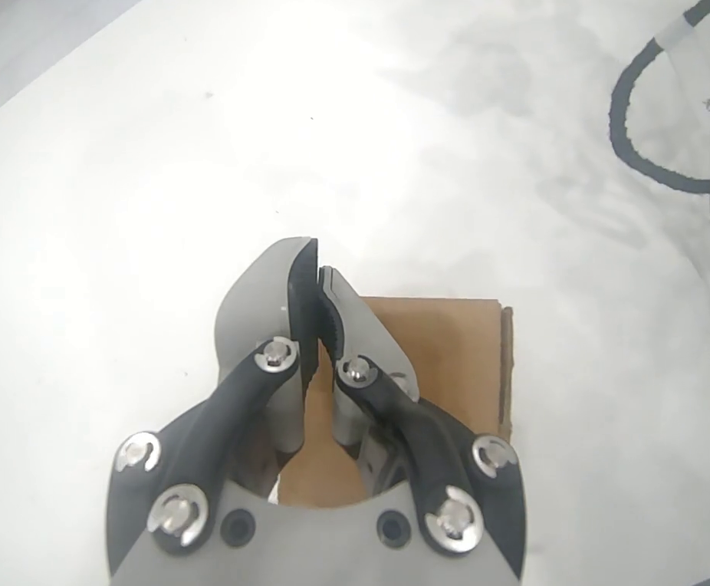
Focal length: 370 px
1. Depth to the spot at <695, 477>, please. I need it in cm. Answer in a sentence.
Seen from the camera, the spot at <695, 477> lies at a depth of 17.9 cm.
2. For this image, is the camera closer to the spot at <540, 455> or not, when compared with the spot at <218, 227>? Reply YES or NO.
YES
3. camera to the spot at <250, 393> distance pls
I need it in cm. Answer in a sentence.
The spot at <250, 393> lies at roughly 8.3 cm from the camera.
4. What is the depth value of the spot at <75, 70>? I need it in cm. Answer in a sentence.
The range from the camera to the spot at <75, 70> is 35.8 cm.
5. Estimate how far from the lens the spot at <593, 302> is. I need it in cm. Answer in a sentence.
The spot at <593, 302> is at a depth of 20.4 cm.
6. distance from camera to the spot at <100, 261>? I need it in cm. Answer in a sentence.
The photo places the spot at <100, 261> at a depth of 28.9 cm.
